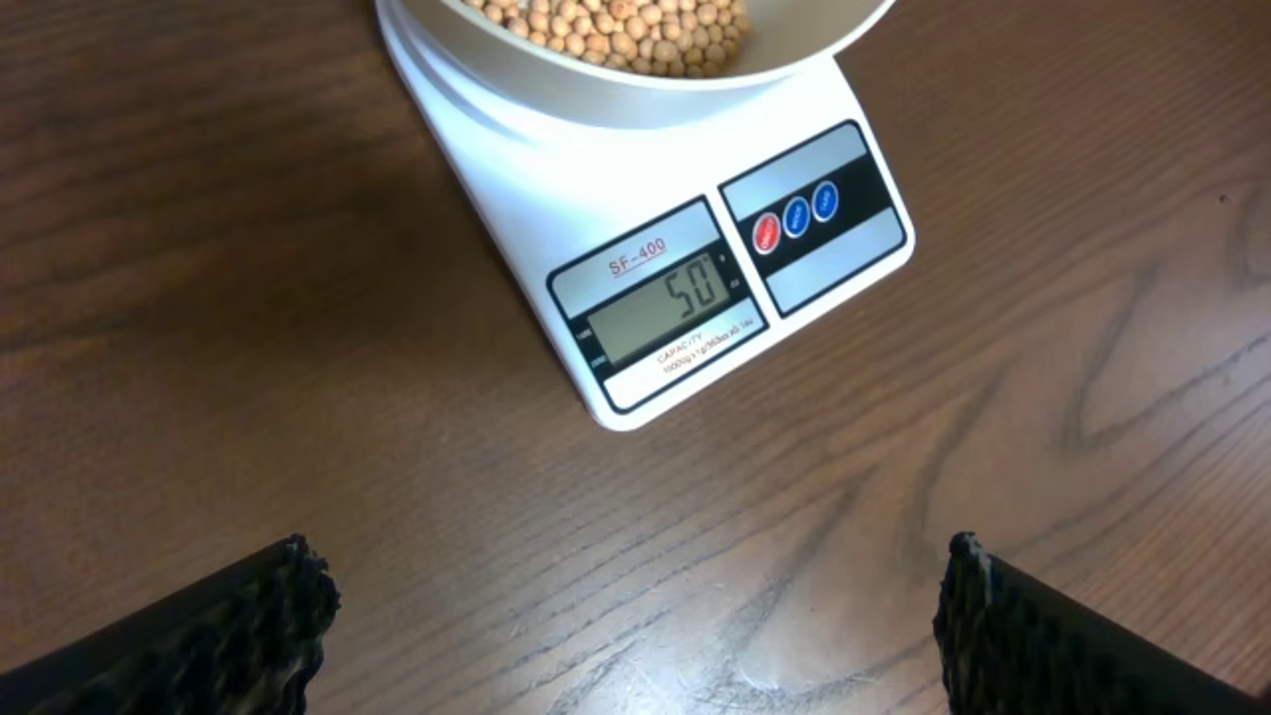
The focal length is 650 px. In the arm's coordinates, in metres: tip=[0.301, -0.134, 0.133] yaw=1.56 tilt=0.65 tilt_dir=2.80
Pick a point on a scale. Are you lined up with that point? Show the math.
Scale: pixel (690, 235)
Where the gripper would land if lowered straight down: (544, 510)
Gap right in the picture ≈ 0.046 m
Gap up in the picture ≈ 0.098 m
Picture right, in the arm's axes = (cos(yaw), sin(yaw)) = (cos(1.56), sin(1.56)) = (0.011, 1.000)
Picture up, in the arm's axes = (-sin(yaw), cos(yaw)) = (-1.000, 0.011)
Move = gap right · picture right + gap up · picture up = 0.046 · (0.011, 1.000) + 0.098 · (-1.000, 0.011) = (-0.097, 0.047) m
New position = tip + move = (0.301, -0.134) + (-0.097, 0.047) = (0.204, -0.087) m
Distance to move = √((-0.097)² + 0.047²) = 0.108 m
Lined up (within 0.02 m)? 0.108 ≥ 0.02, so no
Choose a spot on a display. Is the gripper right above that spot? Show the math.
Display: pixel (682, 296)
Where the gripper would land if lowered straight down: (544, 510)
Gap right in the picture ≈ 0.044 m
Gap up in the picture ≈ 0.075 m
Picture right, in the arm's axes = (cos(yaw), sin(yaw)) = (cos(1.56), sin(1.56)) = (0.011, 1.000)
Picture up, in the arm's axes = (-sin(yaw), cos(yaw)) = (-1.000, 0.011)
Move = gap right · picture right + gap up · picture up = 0.044 · (0.011, 1.000) + 0.075 · (-1.000, 0.011) = (-0.075, 0.045) m
New position = tip + move = (0.301, -0.134) + (-0.075, 0.045) = (0.226, -0.089) m
Distance to move = √((-0.075)² + 0.045²) = 0.087 m
Lined up (within 0.02 m)? 0.087 ≥ 0.02, so no
